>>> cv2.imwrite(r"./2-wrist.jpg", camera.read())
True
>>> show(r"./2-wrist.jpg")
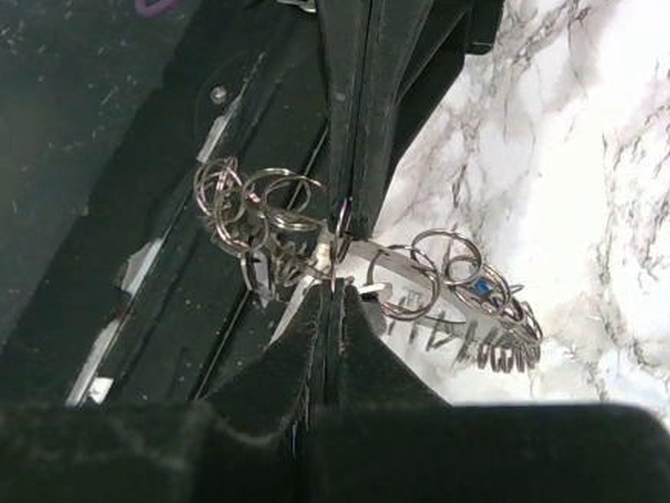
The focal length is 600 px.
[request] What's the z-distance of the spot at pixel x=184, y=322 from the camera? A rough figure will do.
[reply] 15 inches
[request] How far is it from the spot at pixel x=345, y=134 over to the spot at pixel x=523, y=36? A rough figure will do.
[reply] 12 inches
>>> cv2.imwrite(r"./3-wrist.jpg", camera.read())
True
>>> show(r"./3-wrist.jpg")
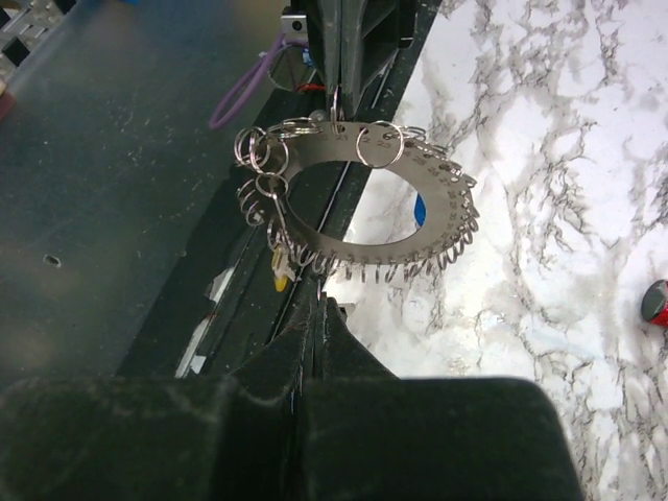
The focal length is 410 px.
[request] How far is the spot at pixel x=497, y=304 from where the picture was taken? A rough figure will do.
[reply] 15 inches
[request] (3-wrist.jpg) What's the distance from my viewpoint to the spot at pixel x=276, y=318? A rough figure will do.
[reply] 16 inches
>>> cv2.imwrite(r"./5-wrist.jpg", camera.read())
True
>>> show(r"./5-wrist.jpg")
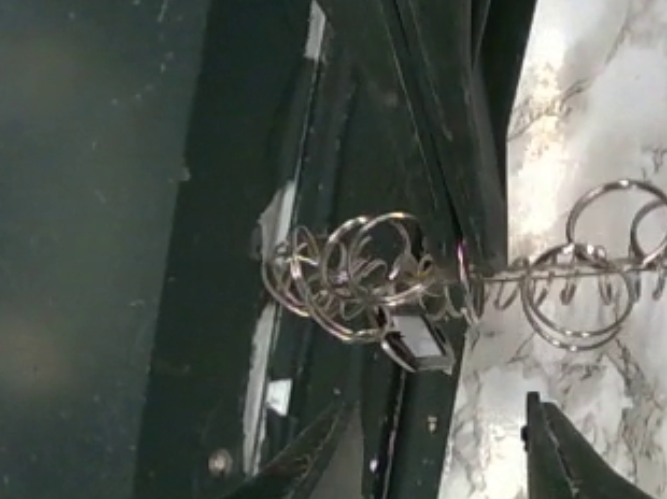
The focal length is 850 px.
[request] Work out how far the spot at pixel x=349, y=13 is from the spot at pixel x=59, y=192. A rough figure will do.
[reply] 14 inches
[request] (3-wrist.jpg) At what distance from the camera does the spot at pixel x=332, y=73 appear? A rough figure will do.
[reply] 7 inches
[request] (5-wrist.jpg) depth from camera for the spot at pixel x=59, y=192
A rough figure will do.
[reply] 18 inches
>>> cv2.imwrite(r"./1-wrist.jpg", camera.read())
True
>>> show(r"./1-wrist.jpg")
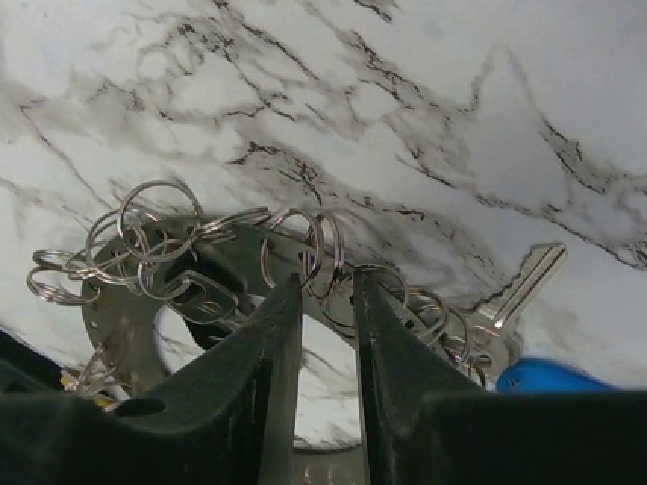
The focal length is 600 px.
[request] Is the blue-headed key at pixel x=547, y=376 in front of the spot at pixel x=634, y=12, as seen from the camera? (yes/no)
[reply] no
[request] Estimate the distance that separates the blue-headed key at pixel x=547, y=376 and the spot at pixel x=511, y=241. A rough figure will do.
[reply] 2 inches
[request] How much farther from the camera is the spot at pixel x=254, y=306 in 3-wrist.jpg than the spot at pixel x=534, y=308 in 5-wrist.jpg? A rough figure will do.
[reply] 3 inches
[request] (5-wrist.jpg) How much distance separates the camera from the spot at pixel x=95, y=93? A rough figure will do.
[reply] 18 inches
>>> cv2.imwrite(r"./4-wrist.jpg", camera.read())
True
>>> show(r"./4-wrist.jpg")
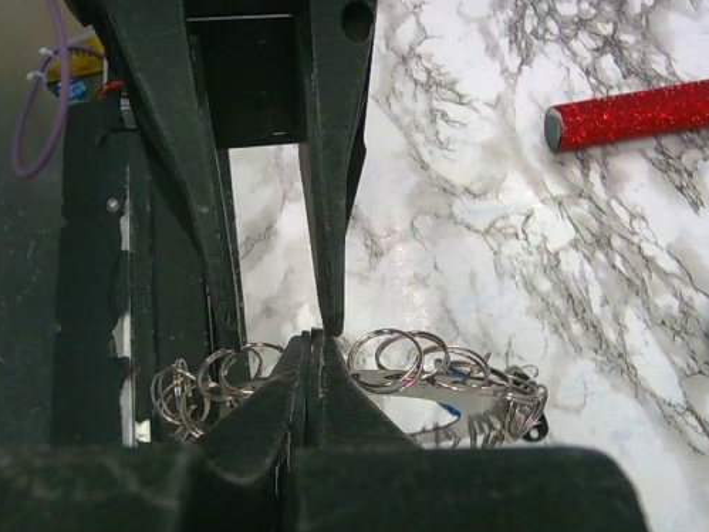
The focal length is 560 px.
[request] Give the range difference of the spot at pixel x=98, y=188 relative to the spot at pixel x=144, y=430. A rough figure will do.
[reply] 4 inches
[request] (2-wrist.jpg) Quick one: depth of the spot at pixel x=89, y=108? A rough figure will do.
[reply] 17 inches
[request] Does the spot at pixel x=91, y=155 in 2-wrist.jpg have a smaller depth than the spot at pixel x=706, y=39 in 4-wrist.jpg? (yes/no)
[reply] yes
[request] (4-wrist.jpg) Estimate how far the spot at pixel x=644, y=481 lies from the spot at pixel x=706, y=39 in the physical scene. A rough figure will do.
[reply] 17 inches
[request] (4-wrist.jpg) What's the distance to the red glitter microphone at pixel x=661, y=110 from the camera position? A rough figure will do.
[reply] 18 inches
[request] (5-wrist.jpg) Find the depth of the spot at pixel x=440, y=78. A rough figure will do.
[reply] 6 inches
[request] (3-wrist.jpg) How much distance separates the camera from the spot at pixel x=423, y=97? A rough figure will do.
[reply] 20 inches
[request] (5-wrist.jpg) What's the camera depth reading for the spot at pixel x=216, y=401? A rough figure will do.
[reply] 16 inches
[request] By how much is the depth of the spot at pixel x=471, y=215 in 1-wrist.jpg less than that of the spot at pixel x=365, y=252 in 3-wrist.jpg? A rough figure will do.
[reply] 5 inches
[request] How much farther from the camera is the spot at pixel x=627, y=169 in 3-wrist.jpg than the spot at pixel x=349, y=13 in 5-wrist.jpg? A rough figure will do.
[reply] 11 inches
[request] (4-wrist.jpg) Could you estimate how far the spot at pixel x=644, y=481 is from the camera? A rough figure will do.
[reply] 15 inches
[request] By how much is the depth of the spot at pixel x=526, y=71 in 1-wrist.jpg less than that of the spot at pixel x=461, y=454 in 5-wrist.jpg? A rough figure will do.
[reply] 9 inches
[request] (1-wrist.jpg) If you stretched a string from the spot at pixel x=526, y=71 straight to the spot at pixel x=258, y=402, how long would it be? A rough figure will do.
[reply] 3 inches
